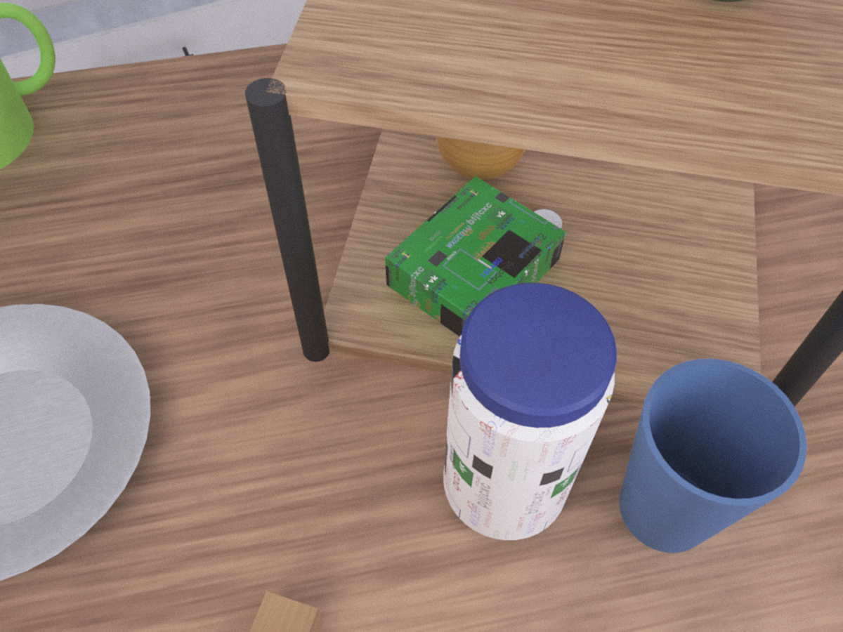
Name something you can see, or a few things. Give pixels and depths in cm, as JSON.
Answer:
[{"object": "box", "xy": [471, 253], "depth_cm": 48.8}, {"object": "cup", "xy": [711, 450], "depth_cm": 42.3}]

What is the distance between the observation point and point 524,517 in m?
0.397

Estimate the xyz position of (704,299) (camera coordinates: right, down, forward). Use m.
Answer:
(0.178, -0.010, 0.507)

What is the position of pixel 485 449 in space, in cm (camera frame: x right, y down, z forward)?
(2.7, 5.7, 34.4)

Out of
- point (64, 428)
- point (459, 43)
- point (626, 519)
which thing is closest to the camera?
point (459, 43)

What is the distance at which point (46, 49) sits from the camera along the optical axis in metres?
0.572

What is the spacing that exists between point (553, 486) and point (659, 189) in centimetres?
27.1

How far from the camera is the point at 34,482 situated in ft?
1.458

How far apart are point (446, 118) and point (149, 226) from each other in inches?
11.91

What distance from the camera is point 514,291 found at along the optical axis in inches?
13.34

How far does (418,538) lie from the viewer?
433 millimetres

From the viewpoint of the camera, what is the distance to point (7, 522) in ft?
1.417

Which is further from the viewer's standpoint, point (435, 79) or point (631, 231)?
point (631, 231)

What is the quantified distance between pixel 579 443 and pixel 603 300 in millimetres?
186

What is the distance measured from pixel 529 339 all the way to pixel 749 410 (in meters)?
0.135

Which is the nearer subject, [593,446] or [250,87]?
[250,87]

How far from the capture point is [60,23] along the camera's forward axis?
61.98 inches

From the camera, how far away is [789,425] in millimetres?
365
